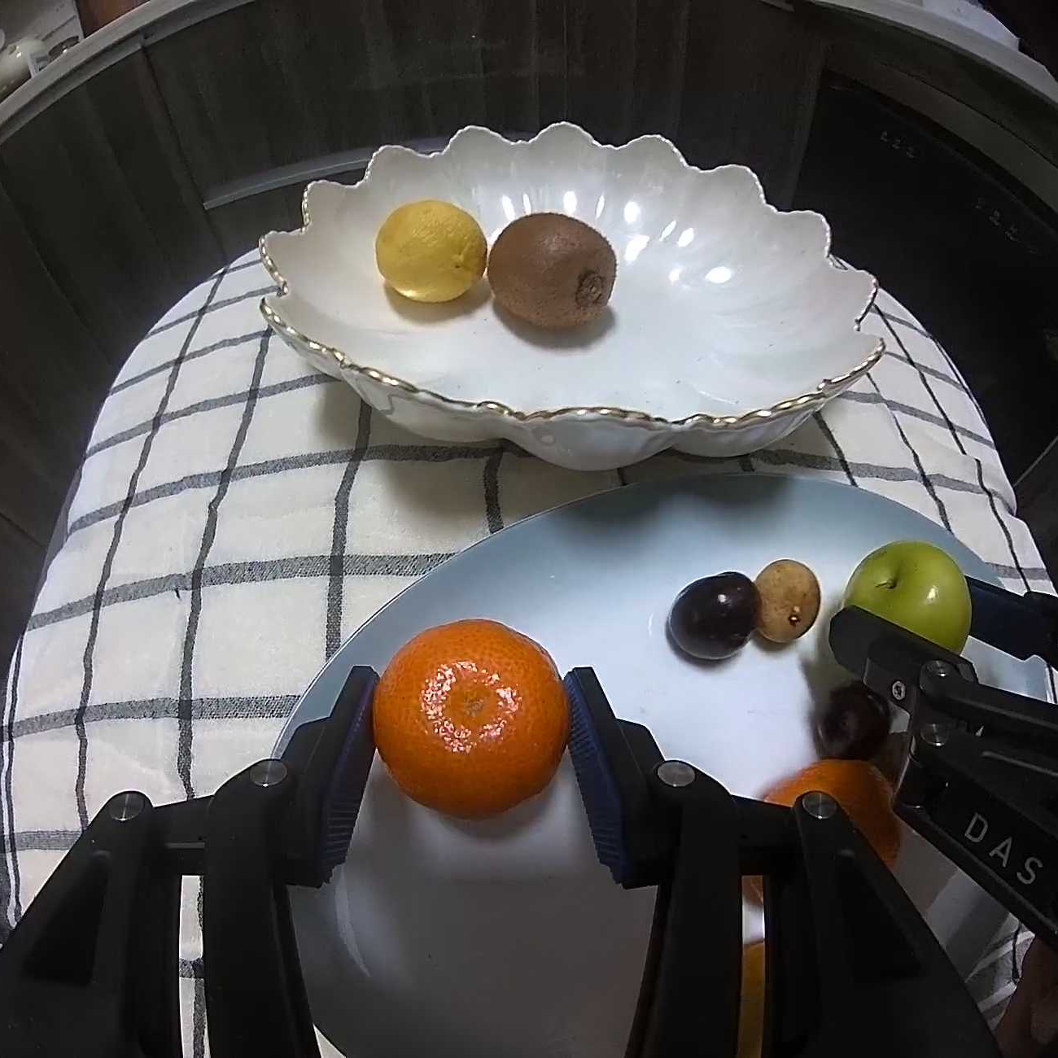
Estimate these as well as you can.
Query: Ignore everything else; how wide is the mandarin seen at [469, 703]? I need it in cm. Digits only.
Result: 4.2
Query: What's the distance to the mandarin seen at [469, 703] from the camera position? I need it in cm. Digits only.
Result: 9.9
